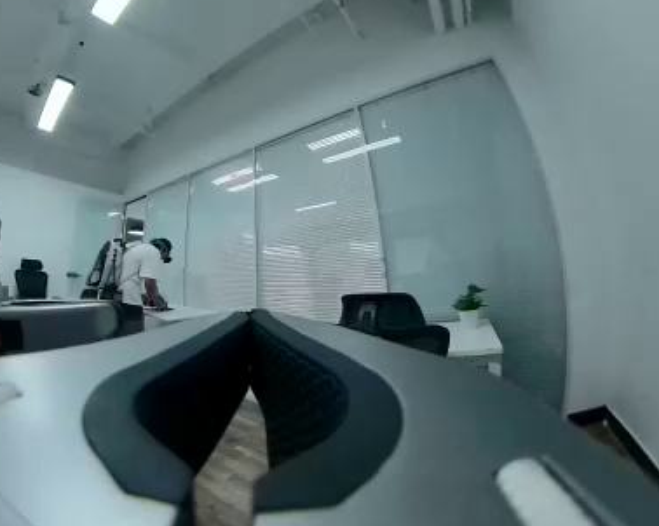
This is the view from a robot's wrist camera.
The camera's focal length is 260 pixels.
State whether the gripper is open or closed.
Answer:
The gripper's jaw tips are together, so it looks closed.
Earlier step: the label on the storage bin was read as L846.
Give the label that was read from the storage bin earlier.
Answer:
L846
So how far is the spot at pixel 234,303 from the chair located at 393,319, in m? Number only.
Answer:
1.88
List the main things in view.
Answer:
Gripper, person, black chairs, desks, potted plant, glass partitions, ceiling lights
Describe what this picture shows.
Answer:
A wide-angle view of an office with frosted glass partitions, black chairs, a potted plant on a white surface and a person in a white shirt leaning over a desk, with a gripper's dark jaws in the foreground.
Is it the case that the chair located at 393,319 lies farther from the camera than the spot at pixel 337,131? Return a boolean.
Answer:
false
